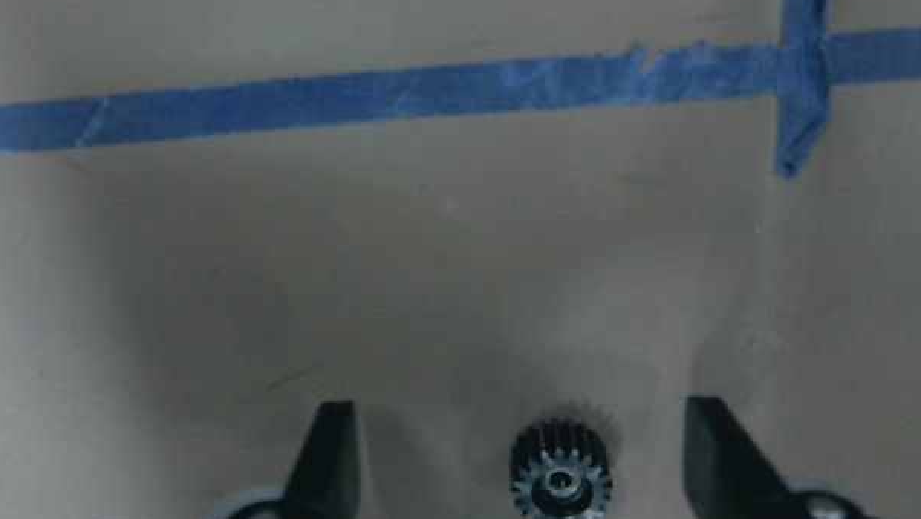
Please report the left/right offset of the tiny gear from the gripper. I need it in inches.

0.3 inches to the right

